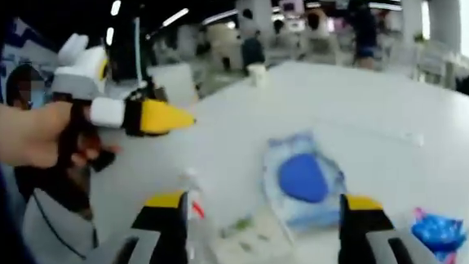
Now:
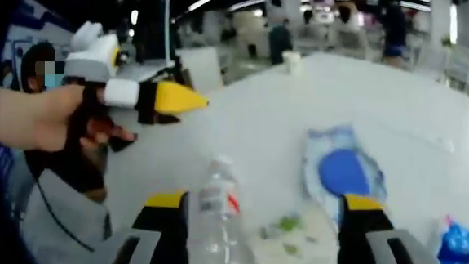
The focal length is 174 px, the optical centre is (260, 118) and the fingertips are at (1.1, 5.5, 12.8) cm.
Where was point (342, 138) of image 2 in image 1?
[301, 144]
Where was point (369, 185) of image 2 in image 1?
[329, 185]
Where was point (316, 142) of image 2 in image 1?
[275, 150]
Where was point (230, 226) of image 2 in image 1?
[195, 228]
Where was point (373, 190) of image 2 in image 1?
[333, 189]
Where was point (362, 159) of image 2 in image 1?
[321, 162]
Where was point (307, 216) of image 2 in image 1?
[259, 216]
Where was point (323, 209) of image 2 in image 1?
[278, 211]
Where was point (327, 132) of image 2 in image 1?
[287, 139]
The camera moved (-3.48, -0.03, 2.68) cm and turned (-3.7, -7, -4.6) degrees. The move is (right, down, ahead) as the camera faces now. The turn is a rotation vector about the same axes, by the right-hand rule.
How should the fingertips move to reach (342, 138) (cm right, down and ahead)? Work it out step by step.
Match in image 1: (301, 144)
Lens distortion: too large to triangulate
Depth by eye ≈ 29.8 cm
Right of the camera ≈ 15.2 cm
Down from the camera ≈ 3.7 cm
From the fingertips = (right, down, depth) − fingertips = (15.2, 3.7, 29.8) − (1.1, 5.5, 12.8) = (14.1, -1.8, 17.0) cm
Between the fingers? no
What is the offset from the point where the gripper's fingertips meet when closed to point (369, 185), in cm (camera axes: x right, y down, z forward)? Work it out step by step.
Match in image 1: (329, 185)
Lens distortion: too large to triangulate
Depth by eye ≈ 20.7 cm
Right of the camera ≈ 16.2 cm
Down from the camera ≈ 9.8 cm
From the fingertips = (right, down, depth) − fingertips = (16.2, 9.8, 20.7) − (1.1, 5.5, 12.8) = (15.1, 4.3, 7.9) cm
Between the fingers? no
